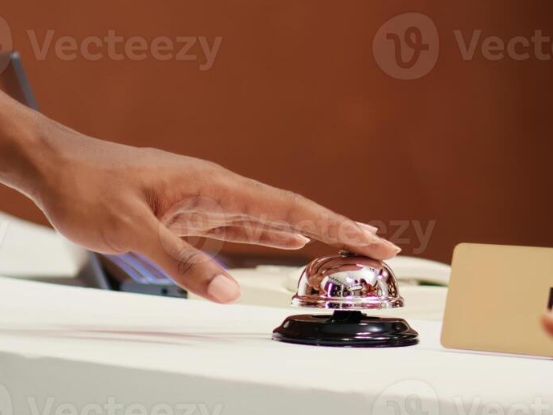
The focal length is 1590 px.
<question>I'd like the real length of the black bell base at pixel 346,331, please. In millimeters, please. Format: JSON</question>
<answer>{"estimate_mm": 80}</answer>
